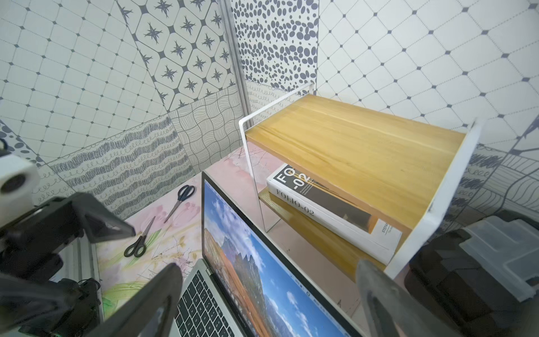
Q: Please give the horizontal and the vertical move that line up the jaws with the laptop at <248, 294>. [inches]
A: left 1.2 and down 7.8
Q: depth of the laptop at <248, 294>
[inches] Just the number.
A: 11.1
